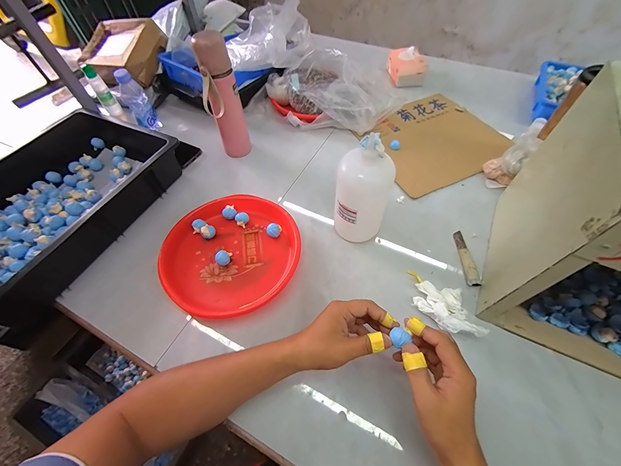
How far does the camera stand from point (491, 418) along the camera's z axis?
1.308 ft

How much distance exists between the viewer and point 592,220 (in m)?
0.273

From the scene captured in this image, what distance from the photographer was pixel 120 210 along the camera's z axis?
0.531 metres

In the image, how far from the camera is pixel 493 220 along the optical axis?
0.557 meters

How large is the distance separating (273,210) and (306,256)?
0.115m

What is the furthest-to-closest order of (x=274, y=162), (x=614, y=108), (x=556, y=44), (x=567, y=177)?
1. (x=556, y=44)
2. (x=274, y=162)
3. (x=567, y=177)
4. (x=614, y=108)

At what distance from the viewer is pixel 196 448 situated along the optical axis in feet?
3.026

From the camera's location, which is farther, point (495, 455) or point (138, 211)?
point (138, 211)

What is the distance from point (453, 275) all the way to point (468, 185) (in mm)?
238

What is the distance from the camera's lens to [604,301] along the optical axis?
0.432m

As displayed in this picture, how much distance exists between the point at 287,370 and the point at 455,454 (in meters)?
0.201

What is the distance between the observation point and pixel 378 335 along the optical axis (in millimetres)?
352

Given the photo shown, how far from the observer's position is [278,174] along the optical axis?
681 mm

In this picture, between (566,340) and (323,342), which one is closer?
(323,342)

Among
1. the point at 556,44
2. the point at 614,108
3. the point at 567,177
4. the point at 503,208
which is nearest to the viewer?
the point at 614,108

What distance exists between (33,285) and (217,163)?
41.2 centimetres

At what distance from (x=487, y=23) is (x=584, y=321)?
186.6 centimetres

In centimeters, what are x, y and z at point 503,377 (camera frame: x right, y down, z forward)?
(29.4, 22.0, 41.8)

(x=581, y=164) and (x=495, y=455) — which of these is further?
(x=495, y=455)

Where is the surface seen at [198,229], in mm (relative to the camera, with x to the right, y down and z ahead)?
(-222, -7, 543)

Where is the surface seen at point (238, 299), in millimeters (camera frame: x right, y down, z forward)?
(-126, 118, 483)

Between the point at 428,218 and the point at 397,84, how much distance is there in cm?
50.0

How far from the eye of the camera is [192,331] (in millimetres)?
458
